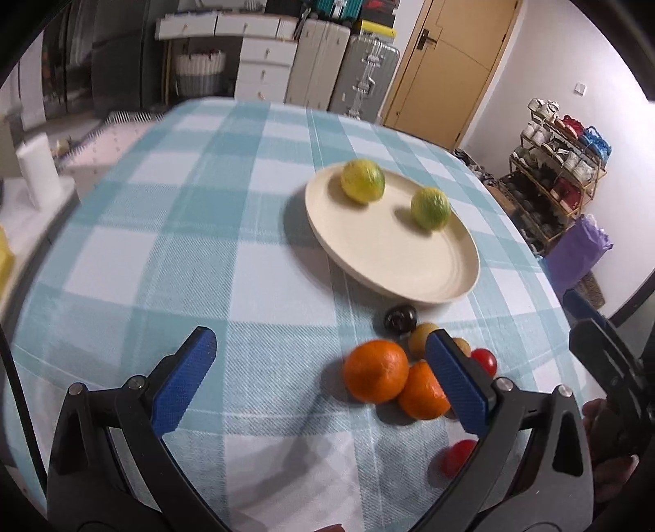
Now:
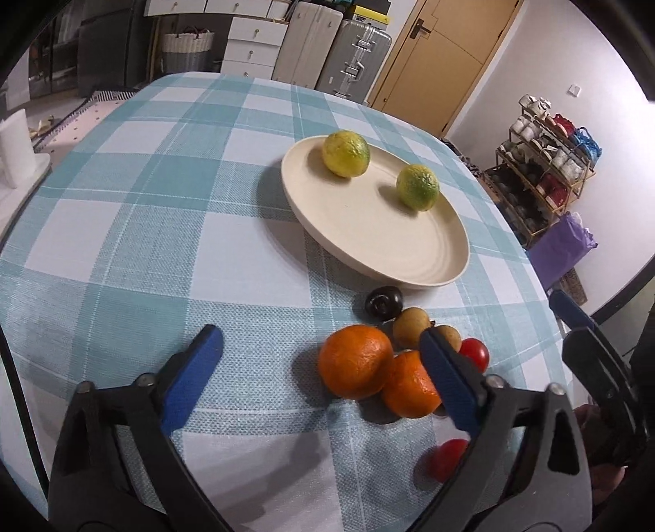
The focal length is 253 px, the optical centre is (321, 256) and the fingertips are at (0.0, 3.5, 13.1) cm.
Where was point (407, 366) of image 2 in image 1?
[419, 374]
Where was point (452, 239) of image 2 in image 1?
[464, 255]
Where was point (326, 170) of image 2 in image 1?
[345, 197]
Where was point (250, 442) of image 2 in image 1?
[282, 442]
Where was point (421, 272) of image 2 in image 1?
[435, 289]
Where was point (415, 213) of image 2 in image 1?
[429, 233]
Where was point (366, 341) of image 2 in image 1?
[383, 352]
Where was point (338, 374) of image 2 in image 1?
[359, 381]
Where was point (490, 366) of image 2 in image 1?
[500, 373]
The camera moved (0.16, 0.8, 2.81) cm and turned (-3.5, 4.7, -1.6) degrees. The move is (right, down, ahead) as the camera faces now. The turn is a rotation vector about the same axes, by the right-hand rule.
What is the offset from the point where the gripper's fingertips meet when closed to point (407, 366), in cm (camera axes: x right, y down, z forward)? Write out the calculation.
In image 1: (419, 374)
Lens distortion: too large to triangulate
Estimated depth: about 14.3 cm
Right of the camera: about 5.5 cm
Down from the camera: about 7.0 cm
Offset = (right, down, depth) - fingertips = (5.5, 7.0, 14.3) - (0.0, 3.5, 13.1) = (5.5, 3.5, 1.2) cm
Would closing now pinch that exact spot? no
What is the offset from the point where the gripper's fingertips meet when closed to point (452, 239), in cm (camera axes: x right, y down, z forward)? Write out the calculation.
In image 1: (464, 255)
Lens distortion: too large to triangulate
Estimated depth: about 30.1 cm
Right of the camera: about 17.3 cm
Down from the camera: about -2.3 cm
Offset = (right, down, depth) - fingertips = (17.3, -2.3, 30.1) - (0.0, 3.5, 13.1) = (17.3, -5.8, 17.0) cm
Would closing now pinch that exact spot? no
